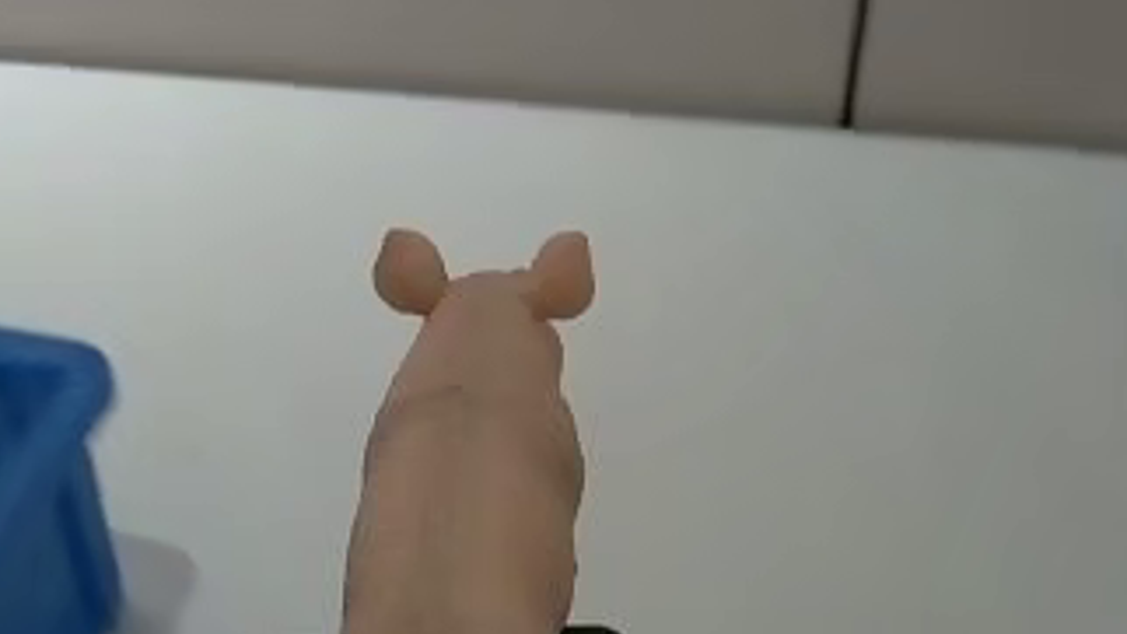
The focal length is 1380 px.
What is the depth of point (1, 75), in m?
0.59
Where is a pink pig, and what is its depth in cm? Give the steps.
Position in the image: (470, 485)
Opposite edges: (343, 593), (571, 603)
Apparent size = √((571 - 343)² + (603 - 593)²) = 228 px
Physical size ≈ 2.7 cm
Depth = focal length × physical size / apparent size = 1380 × 2.7 / 228 = 16.3 cm
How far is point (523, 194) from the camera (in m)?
0.49
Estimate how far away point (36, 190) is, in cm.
51.4
